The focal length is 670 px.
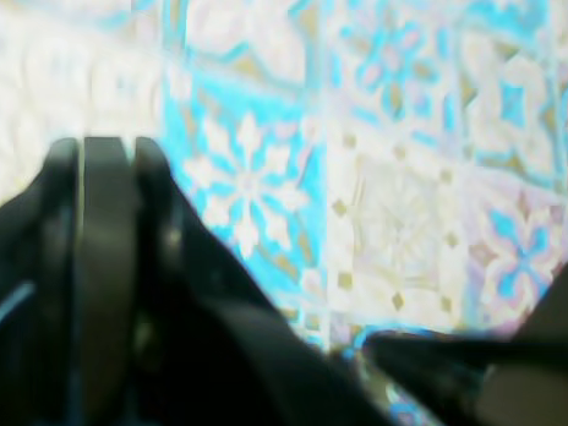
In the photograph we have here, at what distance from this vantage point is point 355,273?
321mm

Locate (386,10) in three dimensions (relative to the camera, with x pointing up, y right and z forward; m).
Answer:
(0.104, 0.048, 0.370)

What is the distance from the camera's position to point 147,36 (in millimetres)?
277

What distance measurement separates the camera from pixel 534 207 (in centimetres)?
41.0

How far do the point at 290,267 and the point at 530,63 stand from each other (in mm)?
221

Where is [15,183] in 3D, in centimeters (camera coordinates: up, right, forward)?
(1.1, -9.6, 22.6)

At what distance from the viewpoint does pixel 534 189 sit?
0.413 metres

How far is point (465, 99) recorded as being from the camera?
394 millimetres

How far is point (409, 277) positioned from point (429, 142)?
7.3 centimetres

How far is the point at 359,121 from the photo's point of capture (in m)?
0.342

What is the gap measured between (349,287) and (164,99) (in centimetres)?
11.9

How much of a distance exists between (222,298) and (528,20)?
405 mm

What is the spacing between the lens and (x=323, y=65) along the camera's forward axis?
0.335 m

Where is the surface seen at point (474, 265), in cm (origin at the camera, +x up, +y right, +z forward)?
(-2.6, 9.1, 37.2)

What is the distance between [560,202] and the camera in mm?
425

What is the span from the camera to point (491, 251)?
381 mm
